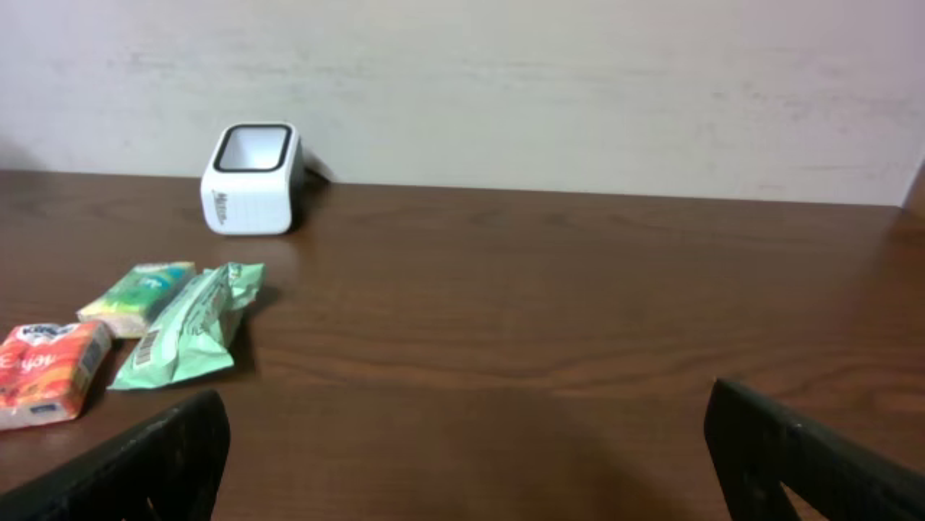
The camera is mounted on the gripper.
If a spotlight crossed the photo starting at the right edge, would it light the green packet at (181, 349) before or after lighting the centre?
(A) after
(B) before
(A) after
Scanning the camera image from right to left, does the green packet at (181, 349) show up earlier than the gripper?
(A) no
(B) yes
(A) no
